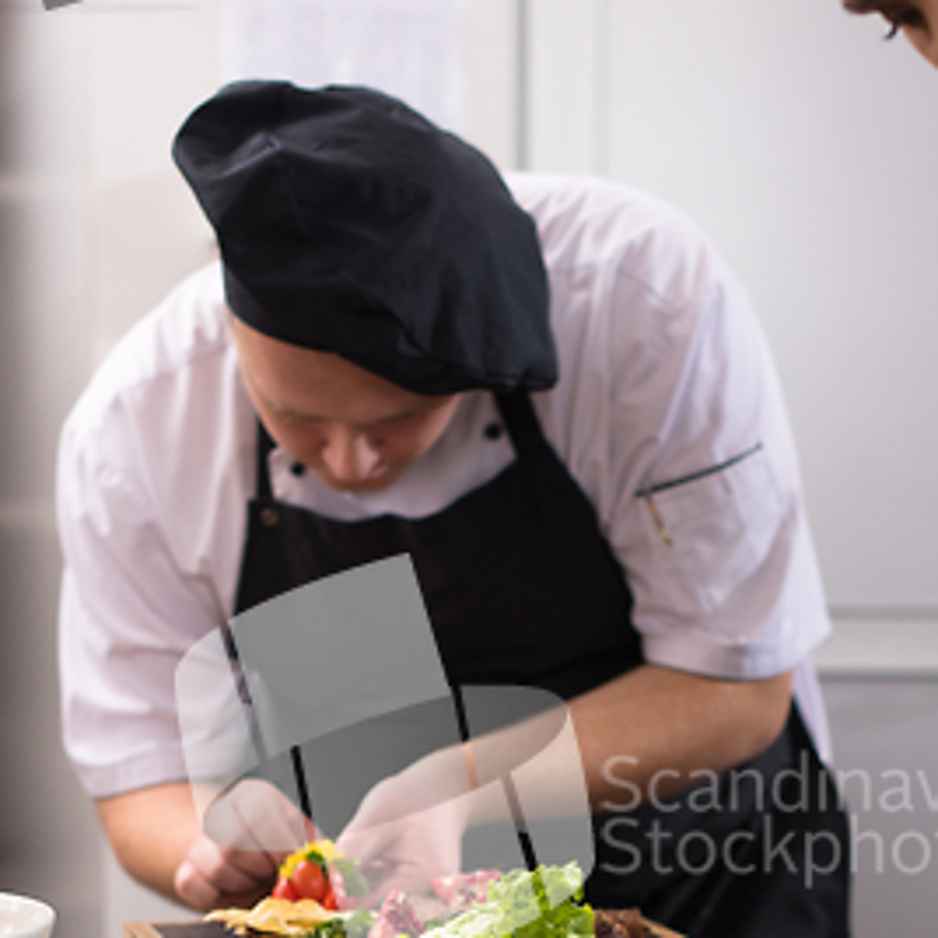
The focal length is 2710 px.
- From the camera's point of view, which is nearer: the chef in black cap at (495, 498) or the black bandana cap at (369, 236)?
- The black bandana cap
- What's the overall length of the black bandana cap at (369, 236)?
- 0.29 m
